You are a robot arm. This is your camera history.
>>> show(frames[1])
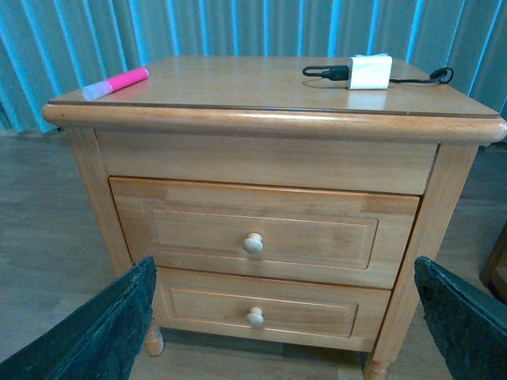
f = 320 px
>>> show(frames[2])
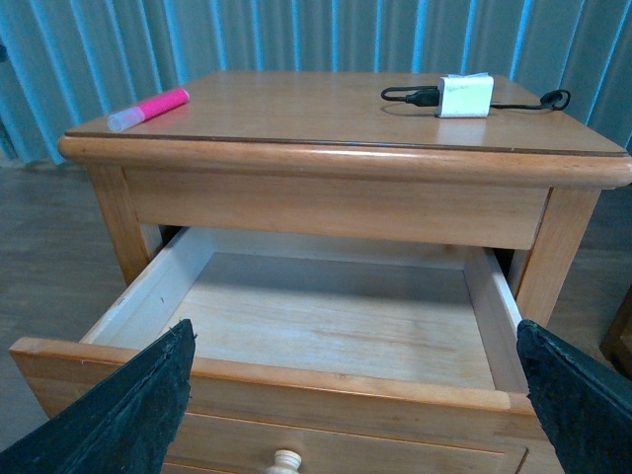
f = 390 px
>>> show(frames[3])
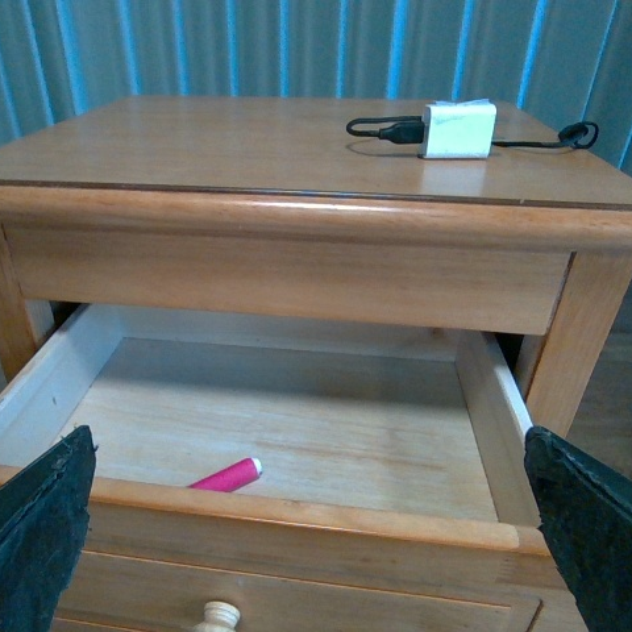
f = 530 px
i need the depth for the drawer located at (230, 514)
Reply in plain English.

It's 226 mm away.

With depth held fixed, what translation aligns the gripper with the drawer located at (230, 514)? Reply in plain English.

It needs 20 mm left and 115 mm down.

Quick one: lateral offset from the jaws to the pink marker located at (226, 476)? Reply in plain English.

My estimate is 30 mm left.

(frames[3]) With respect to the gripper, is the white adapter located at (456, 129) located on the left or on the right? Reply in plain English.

Right, I think.

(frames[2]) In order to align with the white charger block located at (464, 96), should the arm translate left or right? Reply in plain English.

That's right.

